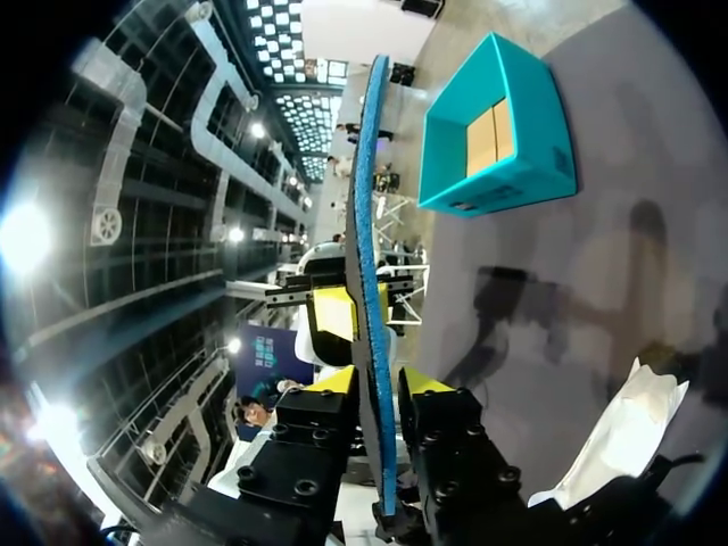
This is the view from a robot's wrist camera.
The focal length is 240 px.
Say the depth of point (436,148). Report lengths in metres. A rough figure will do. 0.57 metres
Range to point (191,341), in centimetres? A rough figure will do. 473 centimetres
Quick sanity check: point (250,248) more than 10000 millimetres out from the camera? no
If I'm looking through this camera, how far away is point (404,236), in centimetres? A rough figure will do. 382 centimetres
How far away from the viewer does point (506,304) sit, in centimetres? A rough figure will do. 42 centimetres
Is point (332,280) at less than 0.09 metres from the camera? no
